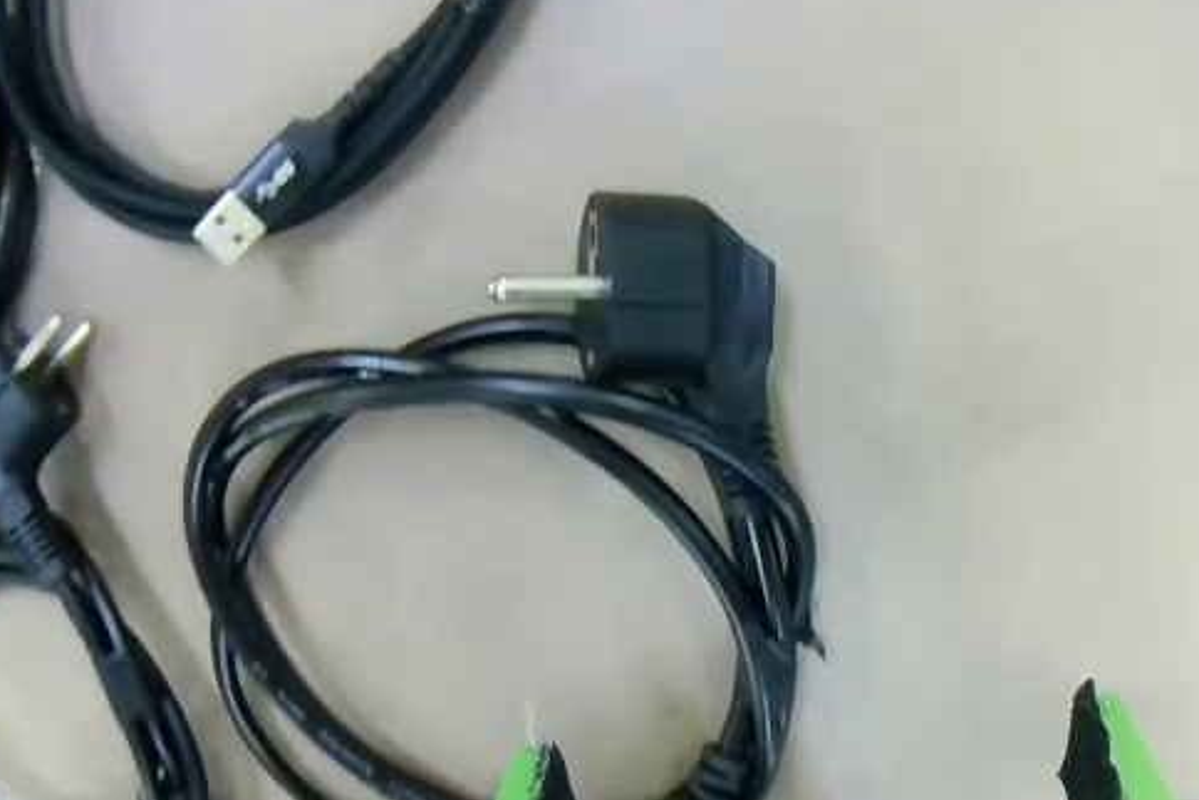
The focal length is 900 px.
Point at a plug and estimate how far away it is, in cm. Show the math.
Location: (670, 293)
Edge pixels: (619, 379), (680, 198)
Size in pixels = sqrt((680 - 619)^2 + (379 - 198)^2) = 191 px
True size: about 3.6 cm
Distance from the camera = focal length * true size / size in pixels = 900 * 3.6 / 191 = 17.0 cm
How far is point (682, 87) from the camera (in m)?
0.17
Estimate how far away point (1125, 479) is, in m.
0.19
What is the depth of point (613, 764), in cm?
23.0
